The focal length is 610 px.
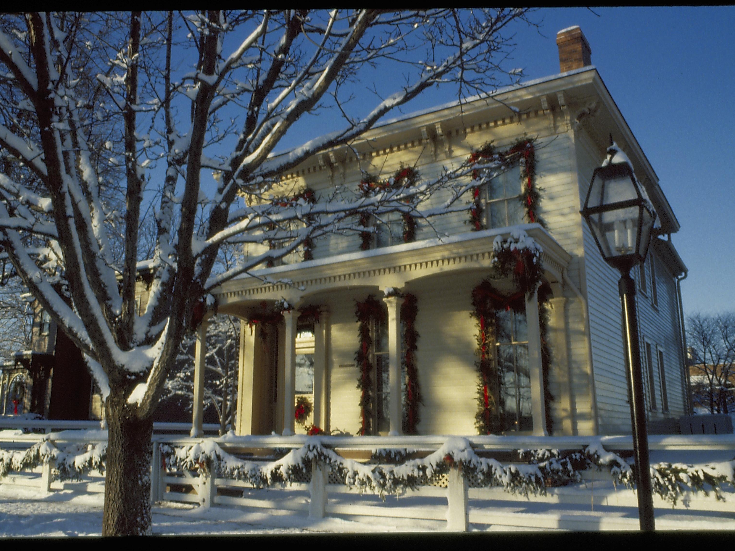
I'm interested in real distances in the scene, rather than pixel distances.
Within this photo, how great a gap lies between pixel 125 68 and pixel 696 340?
35.3 meters

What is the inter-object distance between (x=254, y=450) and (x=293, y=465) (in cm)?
531

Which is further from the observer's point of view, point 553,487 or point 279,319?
point 279,319

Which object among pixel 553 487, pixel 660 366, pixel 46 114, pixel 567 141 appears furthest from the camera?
pixel 660 366

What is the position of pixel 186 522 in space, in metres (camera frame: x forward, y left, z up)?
(7.45, 2.22, -3.04)

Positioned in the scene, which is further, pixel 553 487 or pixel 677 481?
pixel 553 487

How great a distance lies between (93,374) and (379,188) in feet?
24.4

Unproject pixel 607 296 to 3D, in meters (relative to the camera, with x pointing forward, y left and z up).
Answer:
(12.05, -4.74, -0.42)

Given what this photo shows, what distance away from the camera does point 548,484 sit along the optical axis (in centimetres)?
904

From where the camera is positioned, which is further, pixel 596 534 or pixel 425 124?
pixel 425 124

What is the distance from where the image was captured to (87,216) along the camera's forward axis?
5693 mm

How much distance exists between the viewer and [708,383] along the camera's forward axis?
35951 millimetres

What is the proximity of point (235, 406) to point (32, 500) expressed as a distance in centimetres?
1319

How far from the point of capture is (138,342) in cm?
593

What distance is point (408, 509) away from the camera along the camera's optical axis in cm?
687

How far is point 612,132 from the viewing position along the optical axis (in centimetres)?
1264

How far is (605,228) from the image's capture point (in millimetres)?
3956

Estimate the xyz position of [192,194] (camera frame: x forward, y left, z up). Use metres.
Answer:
(5.50, 1.59, 0.73)

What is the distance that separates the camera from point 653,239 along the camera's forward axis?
16.9m

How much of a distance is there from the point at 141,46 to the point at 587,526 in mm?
6779

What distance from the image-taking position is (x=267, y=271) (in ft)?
39.9

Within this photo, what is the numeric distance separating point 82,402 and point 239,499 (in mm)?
18637

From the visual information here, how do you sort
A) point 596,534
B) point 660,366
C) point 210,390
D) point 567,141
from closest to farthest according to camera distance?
point 596,534
point 567,141
point 660,366
point 210,390
